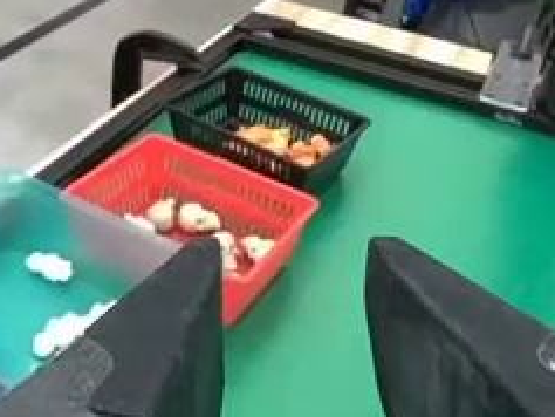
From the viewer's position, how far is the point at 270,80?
2.356ft

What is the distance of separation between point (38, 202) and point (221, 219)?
14.2cm

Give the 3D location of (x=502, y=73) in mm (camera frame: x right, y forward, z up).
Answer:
(251, 863, 153)

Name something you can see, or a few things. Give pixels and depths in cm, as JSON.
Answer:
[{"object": "bins", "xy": [197, 212], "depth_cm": 58.7}]

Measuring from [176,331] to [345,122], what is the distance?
2.045ft

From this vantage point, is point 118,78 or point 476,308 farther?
point 118,78

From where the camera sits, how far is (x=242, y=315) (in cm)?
53.3

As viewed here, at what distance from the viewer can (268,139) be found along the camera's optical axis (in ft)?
2.246

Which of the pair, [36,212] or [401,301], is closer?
[401,301]

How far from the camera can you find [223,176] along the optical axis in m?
0.584

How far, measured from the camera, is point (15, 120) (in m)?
2.185

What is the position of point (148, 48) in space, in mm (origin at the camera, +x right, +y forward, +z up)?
(-138, 790, 171)

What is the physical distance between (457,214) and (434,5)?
2.493m

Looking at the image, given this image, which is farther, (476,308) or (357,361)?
(357,361)

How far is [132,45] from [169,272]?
738 millimetres

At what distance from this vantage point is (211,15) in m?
3.013

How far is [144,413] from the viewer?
6.1 centimetres

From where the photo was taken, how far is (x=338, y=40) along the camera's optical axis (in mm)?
924
